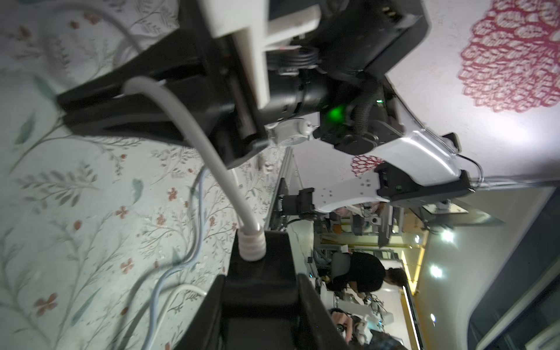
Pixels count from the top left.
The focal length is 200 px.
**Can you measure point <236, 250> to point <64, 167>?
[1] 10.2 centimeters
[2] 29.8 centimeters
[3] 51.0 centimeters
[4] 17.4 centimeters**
4

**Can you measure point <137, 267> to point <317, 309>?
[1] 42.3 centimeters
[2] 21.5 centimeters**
2

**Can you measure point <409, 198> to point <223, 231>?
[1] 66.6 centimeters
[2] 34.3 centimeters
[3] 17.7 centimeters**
2

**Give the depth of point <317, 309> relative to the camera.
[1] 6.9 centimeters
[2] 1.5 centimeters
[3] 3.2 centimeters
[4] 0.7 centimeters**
1

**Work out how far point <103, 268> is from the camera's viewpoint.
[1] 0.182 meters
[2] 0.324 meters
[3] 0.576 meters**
1

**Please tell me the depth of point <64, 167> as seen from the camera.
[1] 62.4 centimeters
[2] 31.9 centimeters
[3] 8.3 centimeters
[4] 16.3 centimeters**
4

